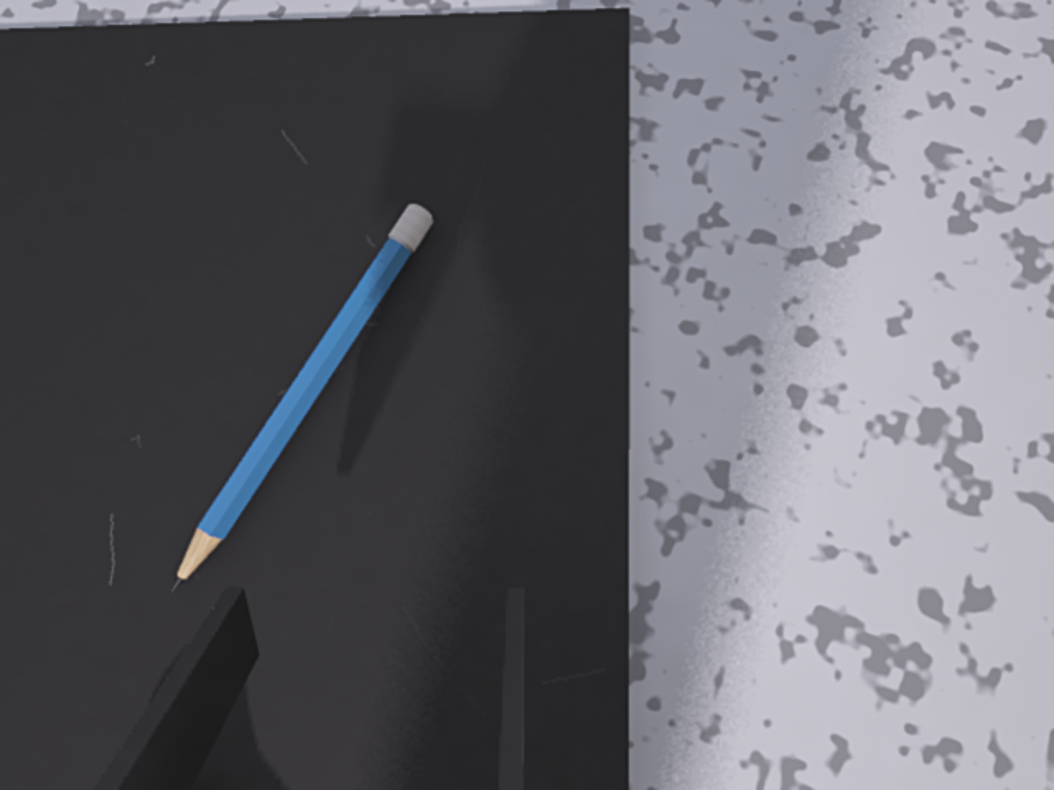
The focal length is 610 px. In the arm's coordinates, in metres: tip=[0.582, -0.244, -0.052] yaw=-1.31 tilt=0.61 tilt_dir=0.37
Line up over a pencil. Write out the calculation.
Pencil: pixel (305, 387)
Going straight down, the gripper lands at: (414, 601)
Offset right in the image ≈ -0.032 m
Offset up in the image ≈ 0.059 m
Image right, in the arm's axes = (cos(yaw), sin(yaw)) = (cos(-1.31), sin(-1.31)) = (0.258, -0.966)
Image up, in the arm's axes = (-sin(yaw), cos(yaw)) = (0.966, 0.258)
Move = offset right × image right + offset up × image up = -0.032 × (0.258, -0.966) + 0.059 × (0.966, 0.258) = (0.049, 0.046) m
Goal = tip + move = (0.582, -0.244) + (0.049, 0.046) = (0.631, -0.198) m
Distance to move = √(0.049² + 0.046²) = 0.067 m
Lined up before moving (within 0.02 m)? 0.067 ≥ 0.02, so no
